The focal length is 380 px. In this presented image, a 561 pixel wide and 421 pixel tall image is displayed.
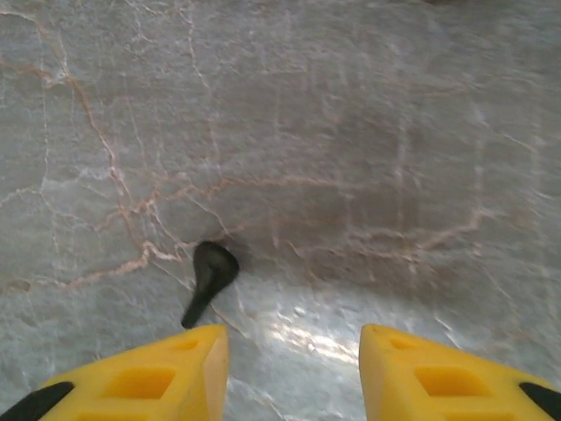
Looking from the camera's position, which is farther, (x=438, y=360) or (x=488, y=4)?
(x=488, y=4)

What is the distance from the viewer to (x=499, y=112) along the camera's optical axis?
3.93 inches

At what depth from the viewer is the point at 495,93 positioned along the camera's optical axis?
99mm

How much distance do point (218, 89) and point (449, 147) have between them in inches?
2.78

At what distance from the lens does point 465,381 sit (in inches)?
2.73

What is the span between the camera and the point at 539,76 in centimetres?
9.6

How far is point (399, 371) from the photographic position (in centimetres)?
6.8

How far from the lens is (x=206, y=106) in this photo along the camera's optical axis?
0.390ft

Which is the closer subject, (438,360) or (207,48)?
(438,360)

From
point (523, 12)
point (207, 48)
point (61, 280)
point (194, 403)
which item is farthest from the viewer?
point (61, 280)

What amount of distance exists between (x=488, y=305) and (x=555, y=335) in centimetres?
2.0

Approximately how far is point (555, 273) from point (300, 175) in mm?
77

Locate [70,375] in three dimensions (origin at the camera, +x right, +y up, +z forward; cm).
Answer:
(-3.7, -2.9, 6.9)

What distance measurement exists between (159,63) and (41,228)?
7.6 centimetres

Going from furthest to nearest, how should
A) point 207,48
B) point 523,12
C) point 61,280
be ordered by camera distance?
point 61,280
point 207,48
point 523,12

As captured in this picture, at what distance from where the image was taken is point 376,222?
11.3 centimetres

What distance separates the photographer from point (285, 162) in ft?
0.38

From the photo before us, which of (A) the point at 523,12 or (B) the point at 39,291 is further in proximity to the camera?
(B) the point at 39,291

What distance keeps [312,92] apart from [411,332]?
78 mm

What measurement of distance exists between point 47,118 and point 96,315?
0.239ft

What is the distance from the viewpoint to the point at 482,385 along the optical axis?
0.210ft

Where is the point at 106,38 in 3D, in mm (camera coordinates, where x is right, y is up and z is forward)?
(-57, 56, 123)

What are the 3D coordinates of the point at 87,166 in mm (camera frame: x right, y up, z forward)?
(-67, 15, 133)
